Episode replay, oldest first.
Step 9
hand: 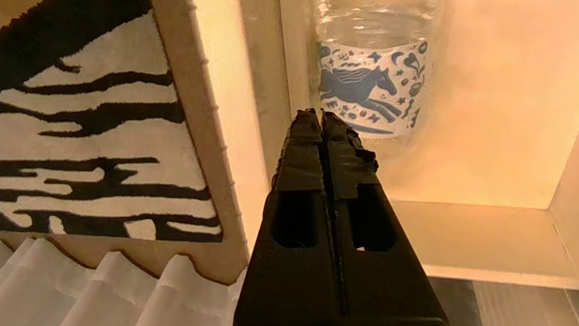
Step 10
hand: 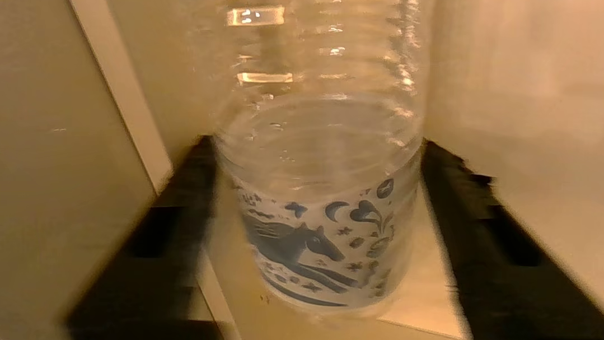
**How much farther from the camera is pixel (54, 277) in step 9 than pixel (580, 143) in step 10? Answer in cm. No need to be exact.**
83 cm

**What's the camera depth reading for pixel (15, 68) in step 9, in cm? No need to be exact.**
around 67 cm

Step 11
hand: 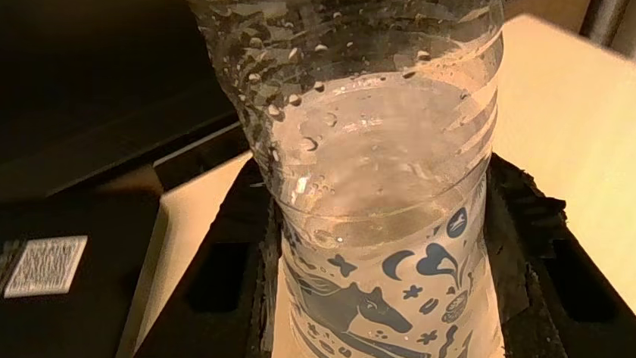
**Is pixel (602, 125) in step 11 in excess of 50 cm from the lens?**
no

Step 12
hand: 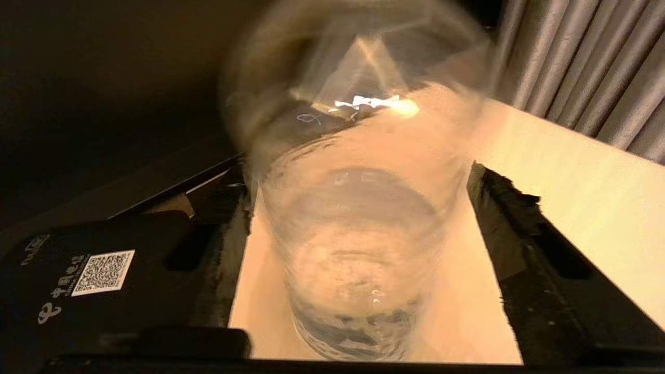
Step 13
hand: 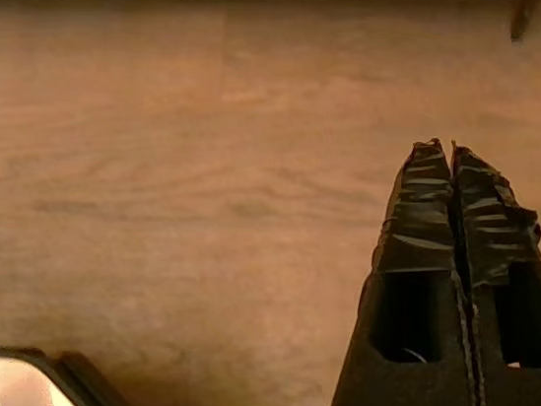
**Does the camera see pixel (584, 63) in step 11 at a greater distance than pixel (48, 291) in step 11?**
yes

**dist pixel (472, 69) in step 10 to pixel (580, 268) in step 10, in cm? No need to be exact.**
around 11 cm

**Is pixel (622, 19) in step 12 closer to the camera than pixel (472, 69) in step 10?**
no

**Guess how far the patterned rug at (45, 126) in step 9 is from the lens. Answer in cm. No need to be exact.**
around 74 cm

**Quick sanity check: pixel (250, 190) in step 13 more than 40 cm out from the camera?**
yes

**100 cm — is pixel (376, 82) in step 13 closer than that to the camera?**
yes

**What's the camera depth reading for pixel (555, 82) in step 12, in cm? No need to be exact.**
around 58 cm

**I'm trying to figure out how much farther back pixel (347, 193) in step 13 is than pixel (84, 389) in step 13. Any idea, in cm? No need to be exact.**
around 25 cm

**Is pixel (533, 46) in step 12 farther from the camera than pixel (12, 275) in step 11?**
yes

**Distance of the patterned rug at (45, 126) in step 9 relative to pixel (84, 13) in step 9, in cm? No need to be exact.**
around 27 cm

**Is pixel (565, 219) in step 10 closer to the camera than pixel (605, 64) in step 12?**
yes

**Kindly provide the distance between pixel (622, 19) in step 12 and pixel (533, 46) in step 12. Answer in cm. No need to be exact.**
around 12 cm

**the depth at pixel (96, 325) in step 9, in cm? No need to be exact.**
around 86 cm

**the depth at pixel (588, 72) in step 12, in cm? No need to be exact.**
around 53 cm

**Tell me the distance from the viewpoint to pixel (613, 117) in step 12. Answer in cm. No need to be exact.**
around 51 cm

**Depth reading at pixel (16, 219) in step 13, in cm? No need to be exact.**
around 74 cm

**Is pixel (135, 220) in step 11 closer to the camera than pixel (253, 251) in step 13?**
yes

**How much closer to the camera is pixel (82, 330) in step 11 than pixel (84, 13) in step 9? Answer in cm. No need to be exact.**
42 cm

